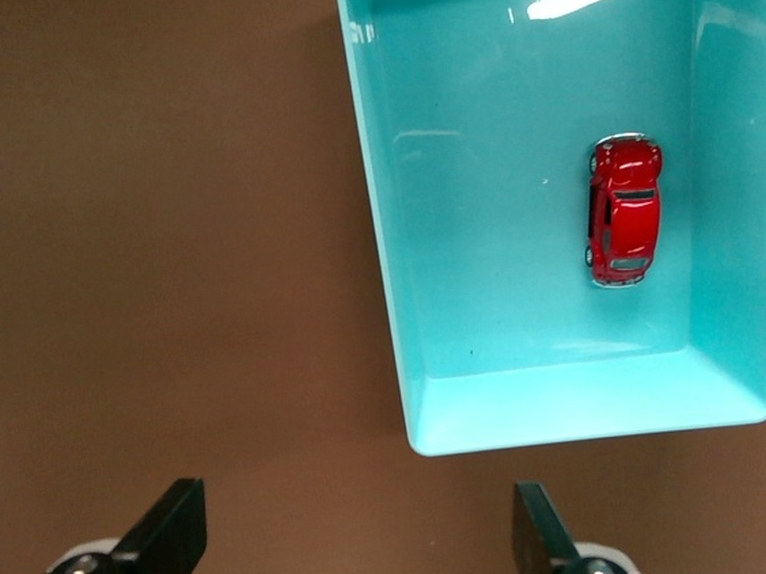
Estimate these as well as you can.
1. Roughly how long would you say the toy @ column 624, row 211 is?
The actual length of the toy @ column 624, row 211 is close to 112 mm.
